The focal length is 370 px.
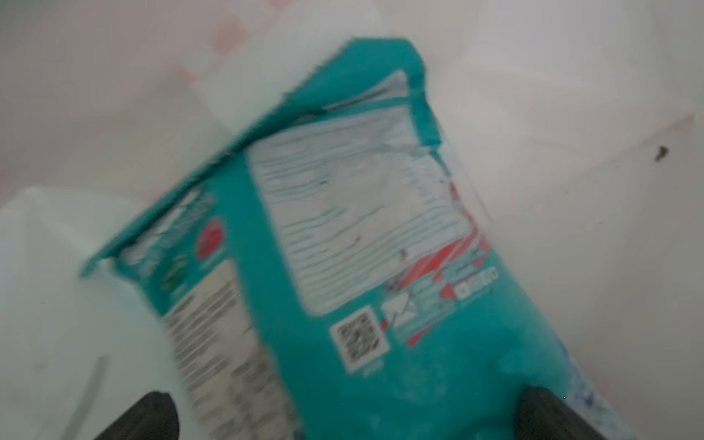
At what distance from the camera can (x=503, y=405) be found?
9.8cm

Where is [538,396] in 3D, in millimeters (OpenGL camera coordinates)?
(45, -39, -91)

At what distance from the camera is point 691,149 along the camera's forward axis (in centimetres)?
11.5

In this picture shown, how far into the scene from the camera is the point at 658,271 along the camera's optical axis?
11.2cm

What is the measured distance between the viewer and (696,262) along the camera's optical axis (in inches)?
4.25

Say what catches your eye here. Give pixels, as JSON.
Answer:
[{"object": "teal-white foil packet", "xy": [344, 269]}]

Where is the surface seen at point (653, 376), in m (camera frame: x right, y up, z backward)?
(0.083, -0.040, -0.105)

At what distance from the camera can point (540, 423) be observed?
0.090 meters

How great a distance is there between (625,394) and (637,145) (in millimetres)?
73

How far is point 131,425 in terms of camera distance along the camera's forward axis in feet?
0.268

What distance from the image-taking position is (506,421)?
0.319 ft

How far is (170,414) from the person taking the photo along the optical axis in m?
0.096
